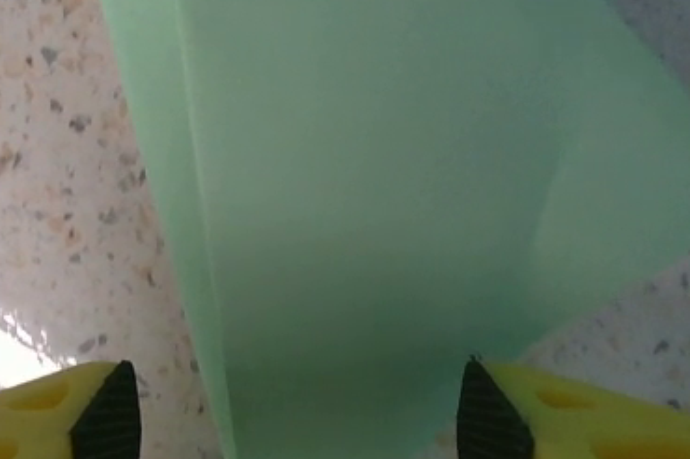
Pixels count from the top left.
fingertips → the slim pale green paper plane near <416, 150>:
4 centimetres
